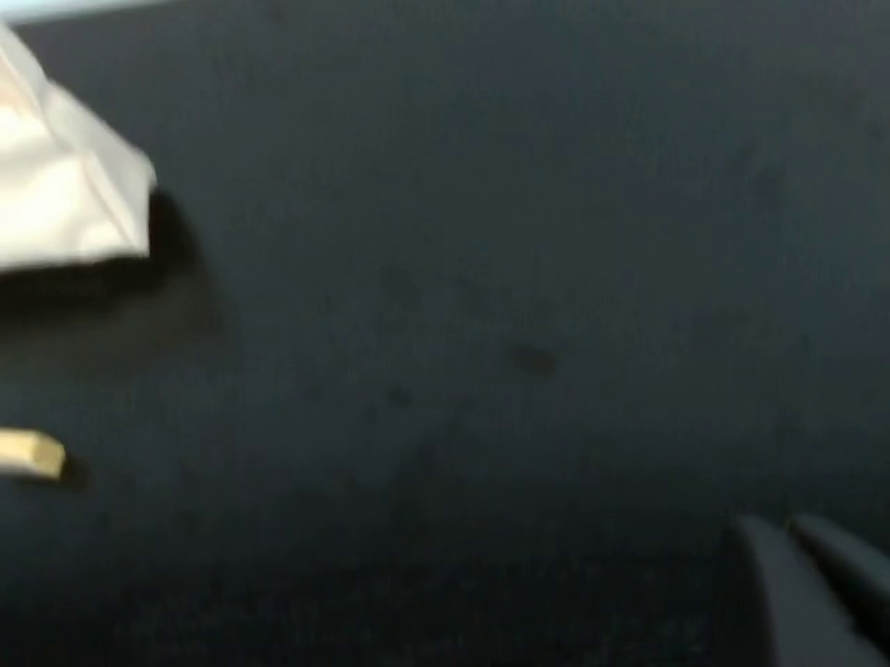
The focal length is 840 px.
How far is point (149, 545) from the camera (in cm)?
36.5
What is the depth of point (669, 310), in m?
0.375
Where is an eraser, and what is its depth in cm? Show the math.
Position in the image: (31, 455)
Edges: (30, 477), (34, 431)
Span in the image = √((34 − 30)² + (477 − 431)²) = 46 px
True span ≈ 2.1 cm
Depth = focal length × true span ÷ span in the image = 840 × 2.1 ÷ 46 = 38.3 cm
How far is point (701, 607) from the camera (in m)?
0.322
